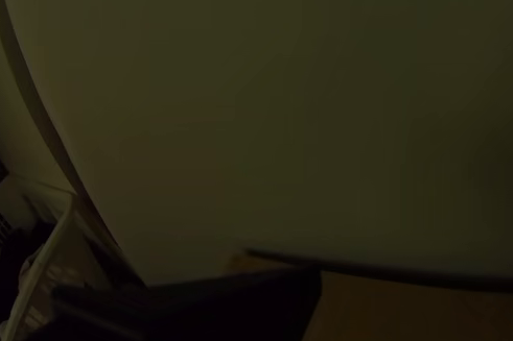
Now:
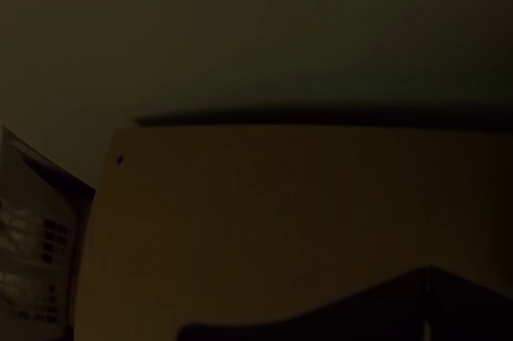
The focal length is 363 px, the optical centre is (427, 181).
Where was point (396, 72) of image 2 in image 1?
[440, 257]
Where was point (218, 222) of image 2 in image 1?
[330, 327]
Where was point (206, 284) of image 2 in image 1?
out of view
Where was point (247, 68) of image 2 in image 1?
[354, 242]
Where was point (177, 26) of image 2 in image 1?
[320, 211]
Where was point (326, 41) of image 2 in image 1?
[407, 238]
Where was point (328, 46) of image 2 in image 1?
[407, 240]
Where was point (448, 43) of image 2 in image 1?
[470, 245]
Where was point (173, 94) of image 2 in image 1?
[292, 243]
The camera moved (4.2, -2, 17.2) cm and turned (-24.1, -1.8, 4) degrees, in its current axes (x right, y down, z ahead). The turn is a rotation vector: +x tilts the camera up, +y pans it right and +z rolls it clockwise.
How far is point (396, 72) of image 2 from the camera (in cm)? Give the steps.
Match in image 1: (440, 257)
Lens distortion: small
Without the rotation = (440, 257) rotated by (24.1, 1.8, -4) degrees = (452, 101)
Shift in x = 452 - 396 = 56 px
Pixels from centre = 452 - 427 = 25 px
Depth = (focal length * move right - pixels from centre * move ahead) / shift = (363 * 4.2 - 25 * 17.2) / 56 = (1524.6 - 430) / 56 = 1094.6 / 56 = 19.5 cm
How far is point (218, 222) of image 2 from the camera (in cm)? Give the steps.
Match in image 1: (330, 327)
Lens distortion: too large to triangulate
Depth ≈ 18.0 cm
